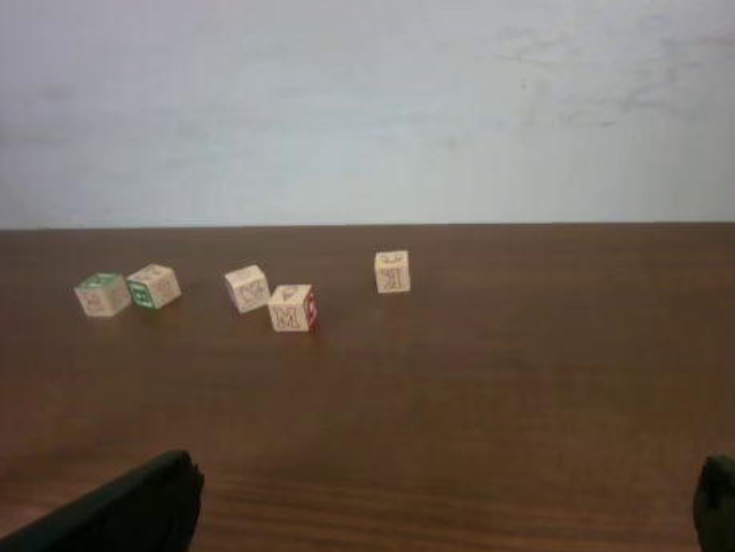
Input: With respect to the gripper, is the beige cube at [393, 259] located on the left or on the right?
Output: left
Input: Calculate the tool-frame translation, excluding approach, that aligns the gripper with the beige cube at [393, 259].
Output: left by 50 millimetres, then down by 108 millimetres
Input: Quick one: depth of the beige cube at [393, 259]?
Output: 489 millimetres
